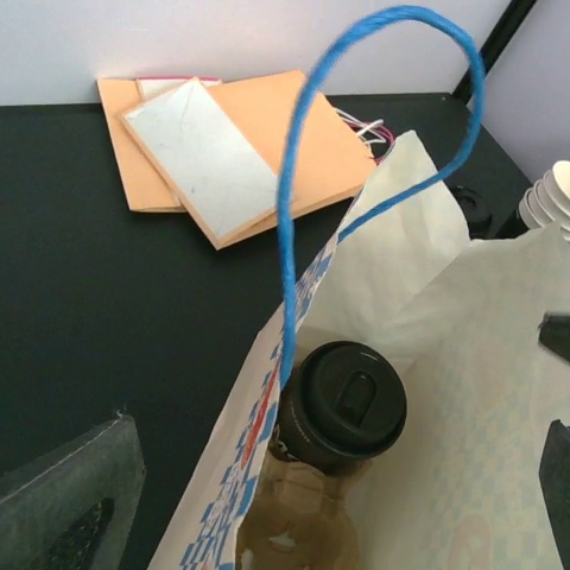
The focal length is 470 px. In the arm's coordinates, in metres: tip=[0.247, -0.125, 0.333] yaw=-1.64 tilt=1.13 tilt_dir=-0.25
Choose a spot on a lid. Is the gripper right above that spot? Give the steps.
Lid: pixel (355, 400)
Spot straight below the gripper: below the picture
Offset right in the picture ~ 0.085 m
Offset up in the picture ~ 0.107 m
Picture right, in the arm's axes = (cos(yaw), sin(yaw)) = (cos(-1.64), sin(-1.64)) = (-0.069, -0.998)
Picture up, in the arm's axes = (-sin(yaw), cos(yaw)) = (0.998, -0.069)
Move = offset right * picture right + offset up * picture up = 0.085 * (-0.069, -0.998) + 0.107 * (0.998, -0.069) = (0.101, -0.092) m
Goal = tip + move = (0.247, -0.125) + (0.101, -0.092) = (0.348, -0.217) m
Distance to move = sqrt(0.101**2 + (-0.092)**2) = 0.137 m
Lined up (within 0.02 m)? 0.137 >= 0.02, so no
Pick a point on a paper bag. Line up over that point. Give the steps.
Paper bag: pixel (450, 305)
Spot straight below the gripper: below the picture
Offset right in the picture ~ 0.145 m
Offset up in the picture ~ 0.174 m
Picture right, in the arm's axes = (cos(yaw), sin(yaw)) = (cos(-1.64), sin(-1.64)) = (-0.069, -0.998)
Picture up, in the arm's axes = (-sin(yaw), cos(yaw)) = (0.998, -0.069)
Move = offset right * picture right + offset up * picture up = 0.145 * (-0.069, -0.998) + 0.174 * (0.998, -0.069) = (0.164, -0.157) m
Goal = tip + move = (0.247, -0.125) + (0.164, -0.157) = (0.411, -0.282) m
Distance to move = sqrt(0.164**2 + (-0.157)**2) = 0.227 m
Lined up to begin with (within 0.02 m)? 0.227 >= 0.02, so no
